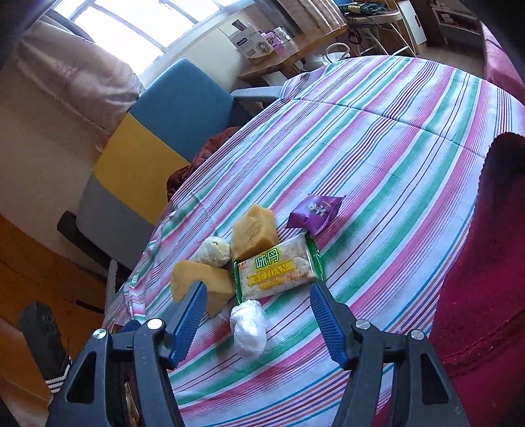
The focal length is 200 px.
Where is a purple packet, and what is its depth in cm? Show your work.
Position in the image: (314, 212)
Edge pixels: (295, 206), (334, 218)
Size in the image = sqrt((334 - 295)^2 + (218 - 206)^2) = 41 px
True size: about 4.5 cm
Depth = focal length * true size / size in the image = 200 * 4.5 / 41 = 22.0 cm
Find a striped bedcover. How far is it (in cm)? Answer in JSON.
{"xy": [396, 135], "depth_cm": 20.4}
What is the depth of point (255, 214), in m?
0.256
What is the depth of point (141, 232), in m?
0.979
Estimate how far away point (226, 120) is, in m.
0.842
